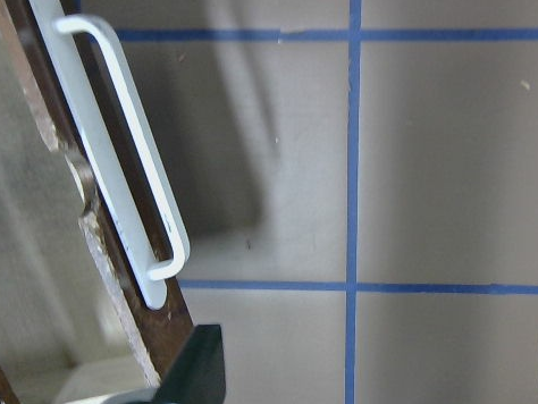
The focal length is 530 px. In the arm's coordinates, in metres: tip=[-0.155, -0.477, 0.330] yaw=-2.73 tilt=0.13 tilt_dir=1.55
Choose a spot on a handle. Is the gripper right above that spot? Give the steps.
Handle: pixel (58, 27)
Where the gripper would land: (385, 127)
Gap right in the picture ≈ -0.184 m
Gap up in the picture ≈ 0.091 m
Picture right, in the arm's axes = (cos(yaw), sin(yaw)) = (cos(-2.73), sin(-2.73)) = (-0.916, -0.400)
Picture up, in the arm's axes = (-sin(yaw), cos(yaw)) = (0.400, -0.916)
Move = gap right × picture right + gap up × picture up = -0.184 × (-0.916, -0.400) + 0.091 × (0.400, -0.916) = (0.205, -0.010) m
Target = tip + move = (-0.155, -0.477) + (0.205, -0.010) = (0.050, -0.487) m
Length of the move = √(0.205² + (-0.010)²) = 0.205 m
Lined up (within 0.02 m)? 0.205 ≥ 0.02, so no
